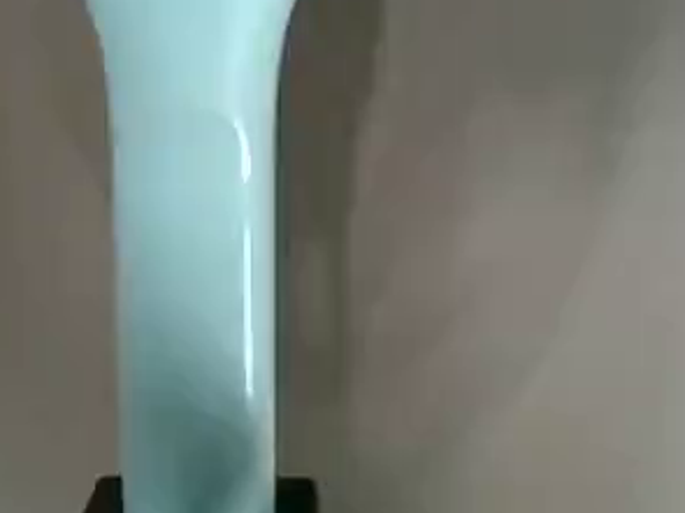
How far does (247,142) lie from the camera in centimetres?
12.4

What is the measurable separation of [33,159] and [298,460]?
10.0cm

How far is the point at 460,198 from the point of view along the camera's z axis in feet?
0.64

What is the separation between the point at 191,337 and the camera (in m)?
0.13

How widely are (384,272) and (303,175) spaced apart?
0.102 ft

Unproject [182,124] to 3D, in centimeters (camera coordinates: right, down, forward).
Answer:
(-2.2, -1.8, 12.0)

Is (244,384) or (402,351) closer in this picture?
(244,384)

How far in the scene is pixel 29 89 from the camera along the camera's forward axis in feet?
0.58

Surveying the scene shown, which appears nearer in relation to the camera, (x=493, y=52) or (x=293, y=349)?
(x=493, y=52)

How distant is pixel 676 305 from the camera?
0.682 ft

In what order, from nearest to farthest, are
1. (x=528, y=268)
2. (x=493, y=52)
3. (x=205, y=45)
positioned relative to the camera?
(x=205, y=45) < (x=493, y=52) < (x=528, y=268)

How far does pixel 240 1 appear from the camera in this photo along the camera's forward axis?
118mm

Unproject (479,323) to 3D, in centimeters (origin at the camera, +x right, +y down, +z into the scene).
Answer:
(3.1, 1.5, 21.2)

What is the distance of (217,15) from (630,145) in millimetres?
106

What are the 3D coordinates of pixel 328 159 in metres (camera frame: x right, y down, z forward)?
(-0.003, -0.020, 0.189)

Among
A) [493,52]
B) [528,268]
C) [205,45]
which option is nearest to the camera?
[205,45]

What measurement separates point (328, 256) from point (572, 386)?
6.8 cm

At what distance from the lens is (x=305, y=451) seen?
0.749 ft

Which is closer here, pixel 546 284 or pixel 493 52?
pixel 493 52

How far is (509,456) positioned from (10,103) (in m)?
0.15

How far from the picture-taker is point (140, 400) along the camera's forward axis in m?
0.13

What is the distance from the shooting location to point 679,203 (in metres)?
0.20
